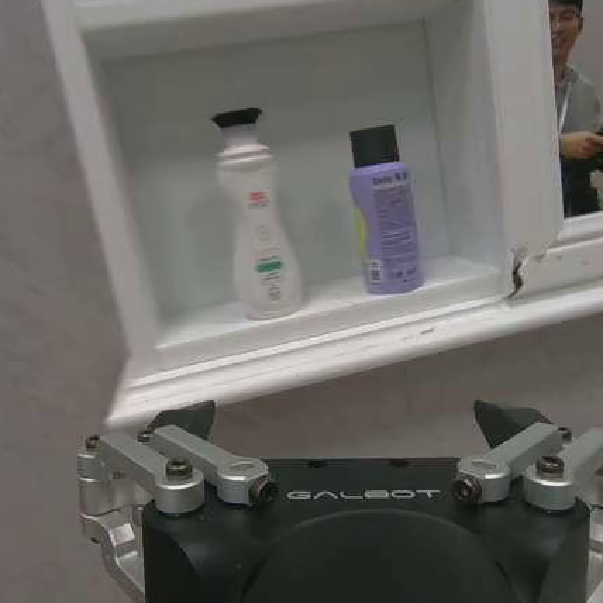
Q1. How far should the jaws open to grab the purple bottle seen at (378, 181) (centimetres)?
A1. 4 cm

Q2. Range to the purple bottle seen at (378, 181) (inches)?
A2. 16 in

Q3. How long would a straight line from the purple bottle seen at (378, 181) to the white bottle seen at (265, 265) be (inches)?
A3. 4 in

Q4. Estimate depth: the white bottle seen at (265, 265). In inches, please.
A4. 16 in

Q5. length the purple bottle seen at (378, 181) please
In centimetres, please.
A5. 12 cm

